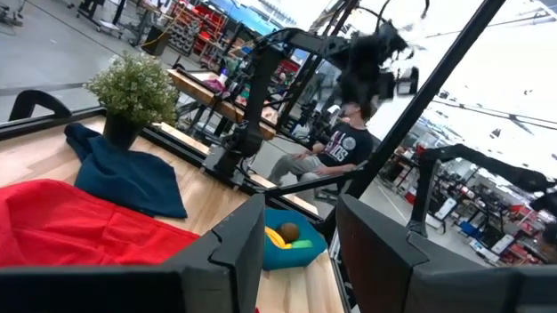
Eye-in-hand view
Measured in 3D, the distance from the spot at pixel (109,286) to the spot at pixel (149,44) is 5.46 m.
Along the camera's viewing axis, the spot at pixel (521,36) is 3.18 m out.
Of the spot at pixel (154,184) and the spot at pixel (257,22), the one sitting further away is the spot at pixel (257,22).
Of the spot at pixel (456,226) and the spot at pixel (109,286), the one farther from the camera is the spot at pixel (456,226).
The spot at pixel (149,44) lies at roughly 4.73 m from the camera.
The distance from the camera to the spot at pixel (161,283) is 0.03 m.
